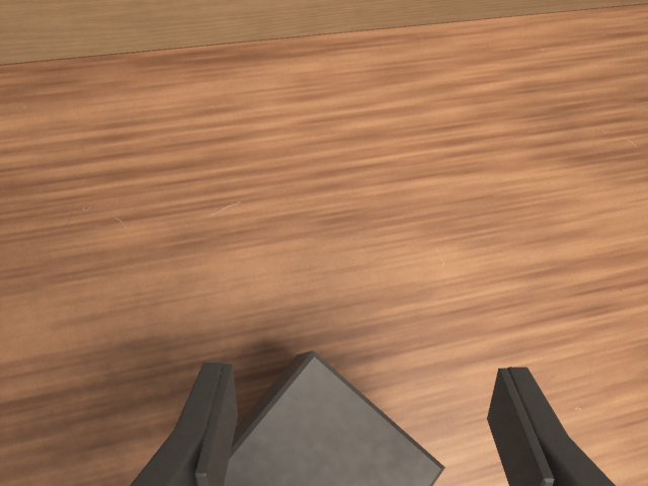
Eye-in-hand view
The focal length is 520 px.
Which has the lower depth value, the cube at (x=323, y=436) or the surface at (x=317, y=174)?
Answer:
The cube at (x=323, y=436) is closer to the camera.
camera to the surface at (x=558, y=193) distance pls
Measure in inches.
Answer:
9.1 inches from the camera.
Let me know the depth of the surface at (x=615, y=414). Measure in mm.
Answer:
The camera is 212 millimeters from the surface at (x=615, y=414).
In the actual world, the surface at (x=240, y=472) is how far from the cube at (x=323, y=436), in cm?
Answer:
Approximately 2.4 centimeters.
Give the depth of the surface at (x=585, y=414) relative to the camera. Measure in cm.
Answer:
The depth is 21.0 centimeters.
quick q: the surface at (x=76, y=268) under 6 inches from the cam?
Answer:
no
